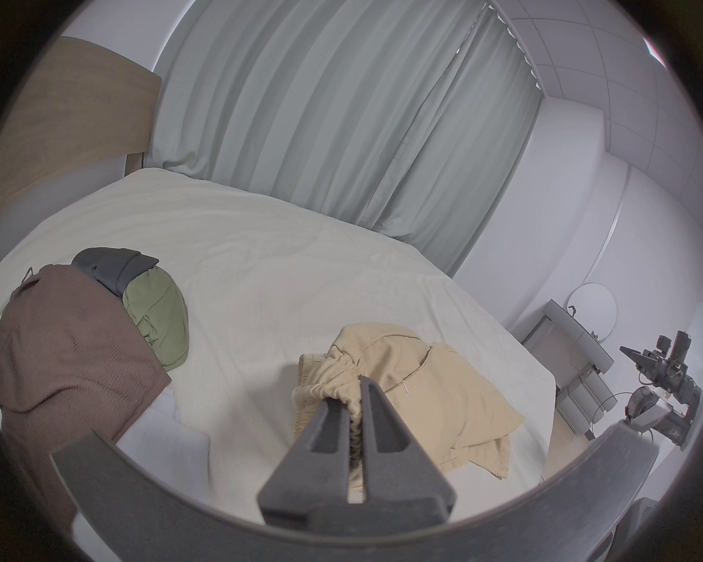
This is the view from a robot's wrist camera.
What's the camera's distance to the point at (x=236, y=263)? Answer in metres. Return JSON.

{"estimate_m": 0.364}

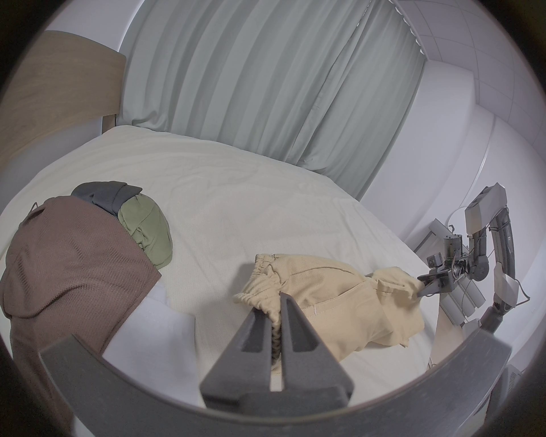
What's the camera's distance to the point at (x=365, y=140)? Answer in metres. Return JSON.

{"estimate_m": 1.392}

